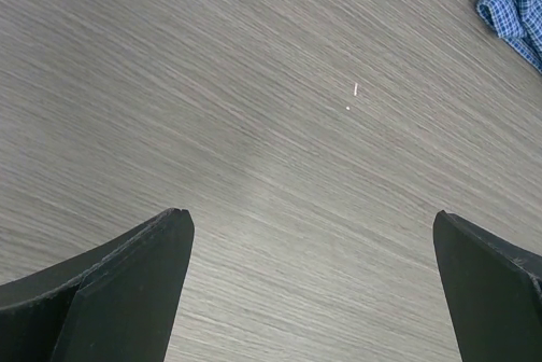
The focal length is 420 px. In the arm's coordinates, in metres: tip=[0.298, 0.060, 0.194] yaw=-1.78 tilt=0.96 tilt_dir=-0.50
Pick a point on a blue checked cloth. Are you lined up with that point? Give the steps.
Blue checked cloth: at (512, 4)
Where the gripper would land if lowered vertically: (223, 195)
Offset right in the image ~ 0.259 m
Offset up in the image ~ 0.173 m
Image right, in the arm's axes = (cos(yaw), sin(yaw)) = (cos(-1.78), sin(-1.78)) = (-0.208, -0.978)
Image up, in the arm's axes = (-sin(yaw), cos(yaw)) = (0.978, -0.208)
Move = offset right * image right + offset up * image up = 0.259 * (-0.208, -0.978) + 0.173 * (0.978, -0.208) = (0.115, -0.289) m
New position = tip + move = (0.298, 0.060) + (0.115, -0.289) = (0.413, -0.229) m
Distance to move = sqrt(0.115**2 + (-0.289)**2) = 0.311 m
Lined up (within 0.02 m)? 0.311 >= 0.02, so no
